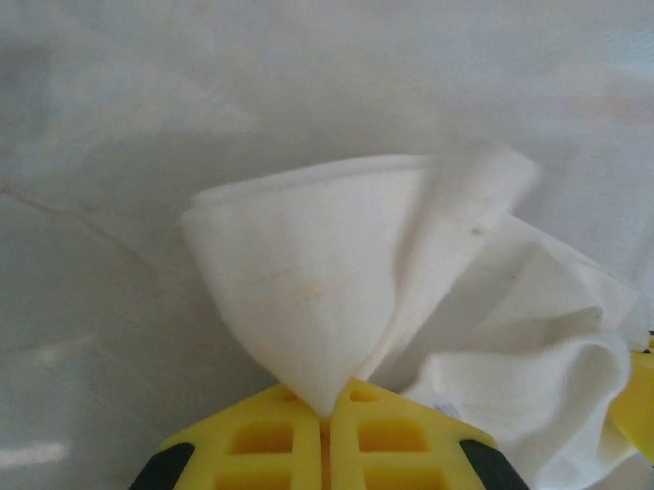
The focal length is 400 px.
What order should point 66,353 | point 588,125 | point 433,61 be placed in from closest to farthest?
point 66,353
point 433,61
point 588,125

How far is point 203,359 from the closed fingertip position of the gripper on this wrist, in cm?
5.4

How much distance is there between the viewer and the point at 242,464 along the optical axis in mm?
59

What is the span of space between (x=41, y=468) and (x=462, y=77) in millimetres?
202

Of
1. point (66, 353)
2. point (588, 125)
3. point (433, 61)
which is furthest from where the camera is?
point (588, 125)

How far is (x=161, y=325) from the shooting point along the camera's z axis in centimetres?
11.7

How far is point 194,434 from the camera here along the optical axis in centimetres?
6.6

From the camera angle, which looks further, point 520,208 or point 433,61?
point 520,208

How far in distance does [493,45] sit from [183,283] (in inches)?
6.64

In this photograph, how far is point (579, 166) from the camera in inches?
11.26

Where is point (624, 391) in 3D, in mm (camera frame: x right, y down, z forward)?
(114, 55, 149)

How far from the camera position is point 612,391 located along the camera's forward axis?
14.3 cm

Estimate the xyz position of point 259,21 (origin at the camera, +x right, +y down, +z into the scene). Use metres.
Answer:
(-0.017, -0.062, 0.110)

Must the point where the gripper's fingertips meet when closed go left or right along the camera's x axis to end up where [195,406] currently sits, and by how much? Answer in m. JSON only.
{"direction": "left", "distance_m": 0.042}

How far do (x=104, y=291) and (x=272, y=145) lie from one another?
63 mm

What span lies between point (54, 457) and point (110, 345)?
3.4 centimetres

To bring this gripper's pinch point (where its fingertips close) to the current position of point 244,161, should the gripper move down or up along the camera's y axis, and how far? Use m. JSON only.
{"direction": "up", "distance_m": 0.060}

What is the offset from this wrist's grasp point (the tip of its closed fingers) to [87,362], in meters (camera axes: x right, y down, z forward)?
(-0.063, -0.004, 0.014)

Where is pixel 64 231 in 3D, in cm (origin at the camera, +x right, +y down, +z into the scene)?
(-6.1, -0.4, 9.5)

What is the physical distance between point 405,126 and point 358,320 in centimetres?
9.9

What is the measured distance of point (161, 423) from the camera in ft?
0.414

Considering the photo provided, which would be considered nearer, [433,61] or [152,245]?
[152,245]

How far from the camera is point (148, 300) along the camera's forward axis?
0.112 metres

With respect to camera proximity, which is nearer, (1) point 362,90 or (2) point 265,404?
(2) point 265,404

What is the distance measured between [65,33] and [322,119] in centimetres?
7.3

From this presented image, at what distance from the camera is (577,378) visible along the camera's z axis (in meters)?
0.146

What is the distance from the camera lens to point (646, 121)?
355mm
